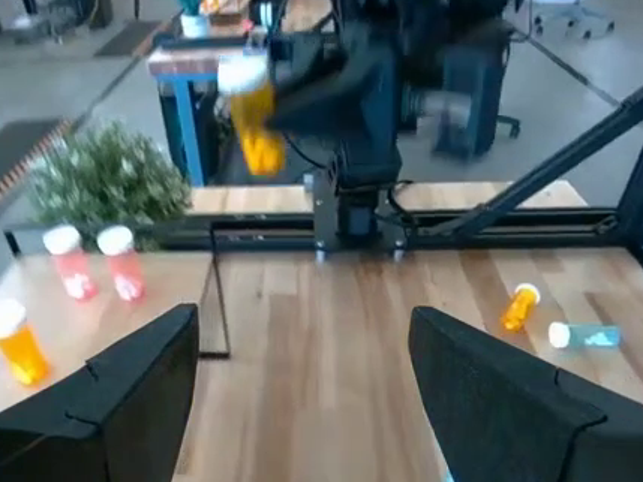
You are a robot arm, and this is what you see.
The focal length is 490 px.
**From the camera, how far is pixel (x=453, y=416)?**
9.2 centimeters

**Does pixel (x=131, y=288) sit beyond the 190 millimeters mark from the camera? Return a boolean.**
True

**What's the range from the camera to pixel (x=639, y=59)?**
387.0 centimeters

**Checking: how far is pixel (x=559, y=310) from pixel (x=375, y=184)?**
26.5 centimeters

